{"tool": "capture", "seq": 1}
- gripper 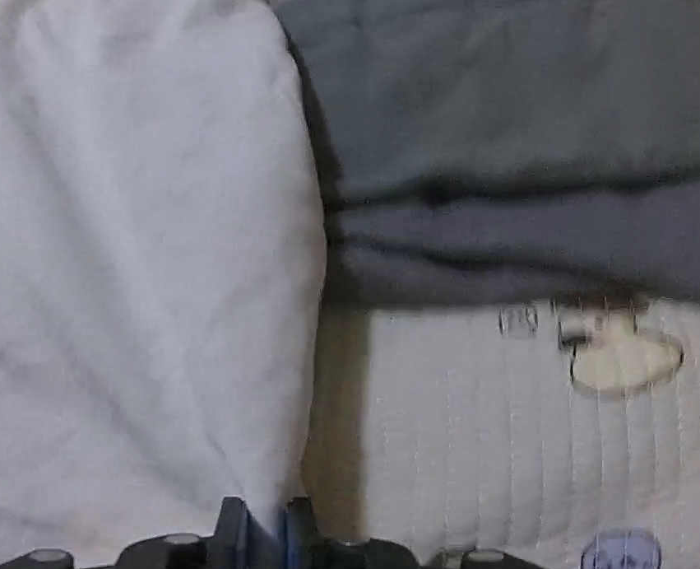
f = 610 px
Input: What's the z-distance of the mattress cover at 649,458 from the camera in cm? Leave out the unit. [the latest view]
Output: 18.1
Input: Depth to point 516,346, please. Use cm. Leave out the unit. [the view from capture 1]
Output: 20.8
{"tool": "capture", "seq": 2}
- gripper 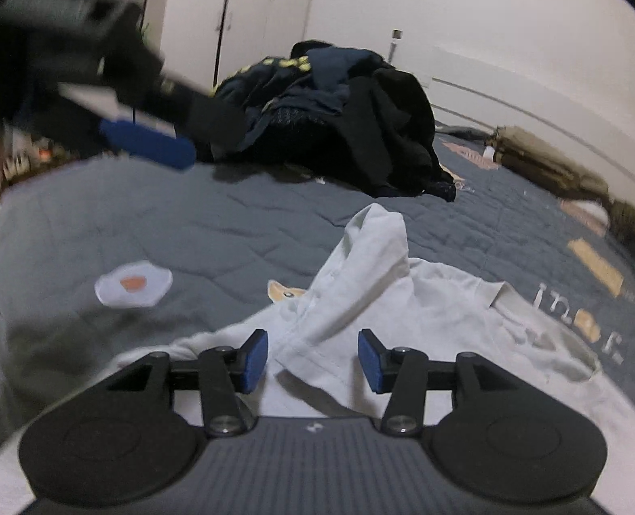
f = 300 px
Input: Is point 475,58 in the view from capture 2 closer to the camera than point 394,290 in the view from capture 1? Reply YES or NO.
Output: NO
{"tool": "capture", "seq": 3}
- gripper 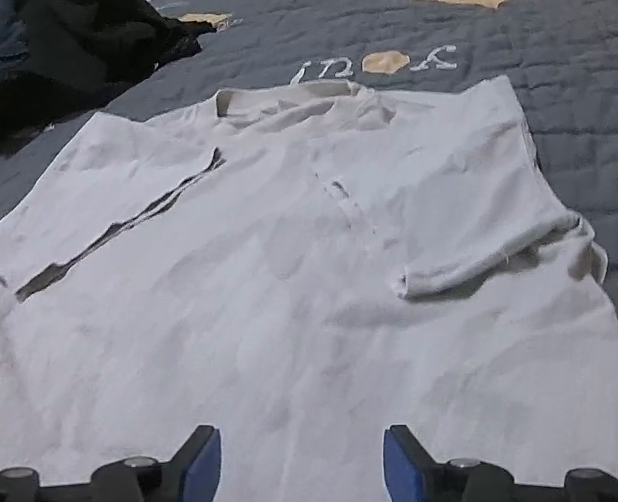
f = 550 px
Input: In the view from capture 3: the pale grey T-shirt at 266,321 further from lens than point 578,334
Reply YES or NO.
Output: YES
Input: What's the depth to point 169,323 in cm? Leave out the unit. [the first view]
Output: 19.0
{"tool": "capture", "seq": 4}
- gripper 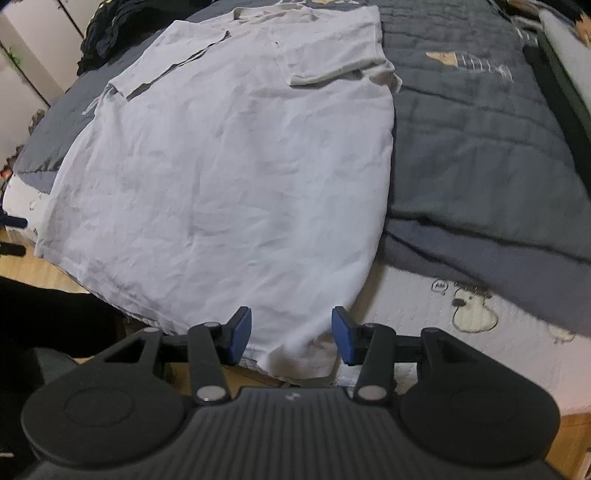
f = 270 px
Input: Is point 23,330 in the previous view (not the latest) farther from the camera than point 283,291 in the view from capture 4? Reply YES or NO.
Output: YES
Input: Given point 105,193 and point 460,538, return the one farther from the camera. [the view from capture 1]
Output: point 105,193
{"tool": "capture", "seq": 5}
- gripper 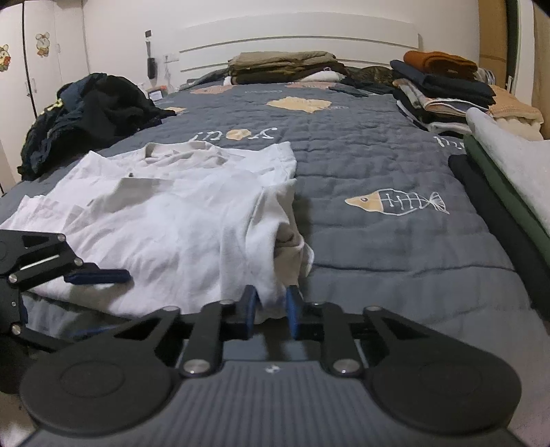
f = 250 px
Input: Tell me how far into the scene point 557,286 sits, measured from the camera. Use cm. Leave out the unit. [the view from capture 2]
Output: 36.6
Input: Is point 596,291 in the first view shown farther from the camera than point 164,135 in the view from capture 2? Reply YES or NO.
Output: YES
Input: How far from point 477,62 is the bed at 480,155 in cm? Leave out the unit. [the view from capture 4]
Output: 21.6
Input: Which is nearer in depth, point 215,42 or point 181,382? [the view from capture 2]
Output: point 181,382
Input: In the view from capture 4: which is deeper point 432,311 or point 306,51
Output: point 306,51
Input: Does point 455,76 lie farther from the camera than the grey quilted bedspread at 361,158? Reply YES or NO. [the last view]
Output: YES
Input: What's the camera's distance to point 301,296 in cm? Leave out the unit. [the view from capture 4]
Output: 20.8
